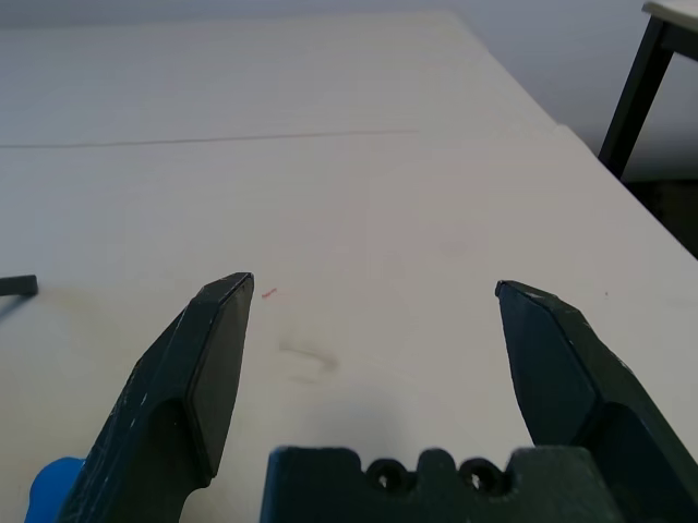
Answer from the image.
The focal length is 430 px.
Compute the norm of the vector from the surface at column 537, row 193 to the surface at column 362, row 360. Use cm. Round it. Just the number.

19

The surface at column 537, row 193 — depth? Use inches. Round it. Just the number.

12

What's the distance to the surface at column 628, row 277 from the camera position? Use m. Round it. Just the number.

0.24

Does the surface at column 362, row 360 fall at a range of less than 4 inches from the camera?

no

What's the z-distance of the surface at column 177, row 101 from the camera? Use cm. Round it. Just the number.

50

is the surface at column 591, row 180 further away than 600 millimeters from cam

no

